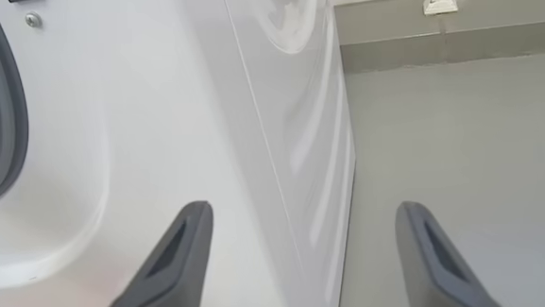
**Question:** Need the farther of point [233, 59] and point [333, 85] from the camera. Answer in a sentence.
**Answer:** Between point [333, 85] and point [233, 59], the one that lies farther from the camera is point [333, 85].

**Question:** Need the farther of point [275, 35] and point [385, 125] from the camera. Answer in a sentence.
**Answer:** Between point [385, 125] and point [275, 35], the one that lies farther from the camera is point [385, 125].

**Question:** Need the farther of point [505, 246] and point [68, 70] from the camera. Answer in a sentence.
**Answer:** Between point [68, 70] and point [505, 246], the one that lies farther from the camera is point [505, 246].

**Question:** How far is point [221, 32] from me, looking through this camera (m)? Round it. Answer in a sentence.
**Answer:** The camera sees point [221, 32] at a depth of 0.25 m.

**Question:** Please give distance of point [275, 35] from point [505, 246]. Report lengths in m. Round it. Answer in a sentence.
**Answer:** Going straight from point [275, 35] to point [505, 246] covers 0.40 m.

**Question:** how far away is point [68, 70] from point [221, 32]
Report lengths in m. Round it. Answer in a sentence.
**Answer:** As the crow flies, point [221, 32] to point [68, 70] is 0.09 m.

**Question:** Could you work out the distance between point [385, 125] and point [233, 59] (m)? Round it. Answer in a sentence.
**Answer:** The real-world distance between point [385, 125] and point [233, 59] is approximately 0.55 m.

